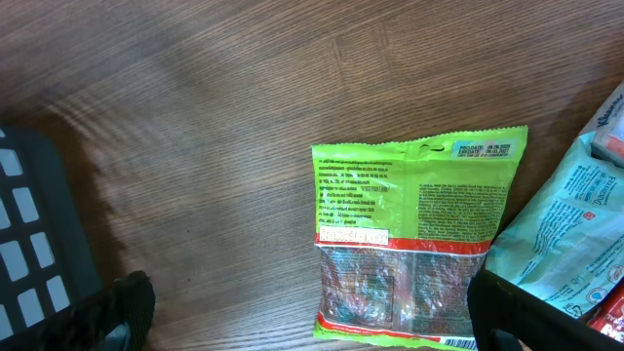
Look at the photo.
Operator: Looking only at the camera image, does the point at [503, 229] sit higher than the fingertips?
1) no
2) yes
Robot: 2
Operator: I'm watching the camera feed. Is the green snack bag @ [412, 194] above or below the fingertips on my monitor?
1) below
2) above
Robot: 2
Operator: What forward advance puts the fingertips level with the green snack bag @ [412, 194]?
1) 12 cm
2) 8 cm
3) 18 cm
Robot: 1
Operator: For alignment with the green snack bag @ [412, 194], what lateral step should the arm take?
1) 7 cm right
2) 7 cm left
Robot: 1
